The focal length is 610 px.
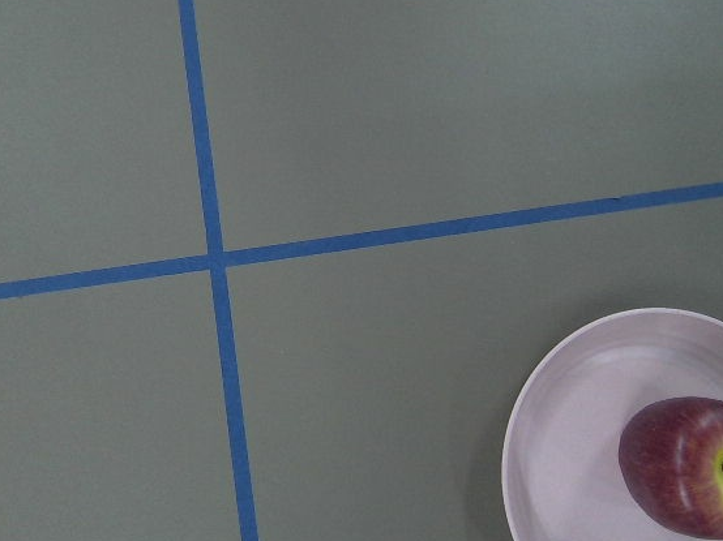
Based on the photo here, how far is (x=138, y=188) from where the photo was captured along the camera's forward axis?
393 millimetres

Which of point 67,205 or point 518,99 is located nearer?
point 67,205

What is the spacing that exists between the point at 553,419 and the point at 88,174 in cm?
33.5

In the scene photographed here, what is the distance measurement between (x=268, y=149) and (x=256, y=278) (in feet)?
0.284

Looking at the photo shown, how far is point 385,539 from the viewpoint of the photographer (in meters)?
0.365

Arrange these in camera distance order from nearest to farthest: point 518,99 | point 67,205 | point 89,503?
point 89,503 → point 67,205 → point 518,99

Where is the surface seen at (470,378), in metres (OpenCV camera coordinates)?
(0.069, 0.069, 0.383)

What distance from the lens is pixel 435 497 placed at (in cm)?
37.0

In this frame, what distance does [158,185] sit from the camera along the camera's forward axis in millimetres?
394

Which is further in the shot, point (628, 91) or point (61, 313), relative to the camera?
point (628, 91)

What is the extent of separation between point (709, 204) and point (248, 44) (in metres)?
0.330

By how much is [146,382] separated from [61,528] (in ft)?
0.319

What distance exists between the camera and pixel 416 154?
15.96 inches

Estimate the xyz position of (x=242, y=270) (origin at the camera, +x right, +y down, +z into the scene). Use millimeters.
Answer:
(-76, 0, 388)

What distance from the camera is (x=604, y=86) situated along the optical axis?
16.50 inches

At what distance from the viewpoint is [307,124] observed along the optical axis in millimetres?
405

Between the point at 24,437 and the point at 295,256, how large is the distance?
0.198 metres

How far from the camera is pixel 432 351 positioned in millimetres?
385

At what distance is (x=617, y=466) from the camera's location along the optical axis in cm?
37.3

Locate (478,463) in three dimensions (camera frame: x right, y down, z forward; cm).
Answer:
(7.3, 12.0, 37.5)

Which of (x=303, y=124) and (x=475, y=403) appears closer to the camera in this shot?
(x=475, y=403)

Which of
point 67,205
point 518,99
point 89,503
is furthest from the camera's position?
point 518,99

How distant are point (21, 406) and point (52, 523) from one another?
0.073 metres
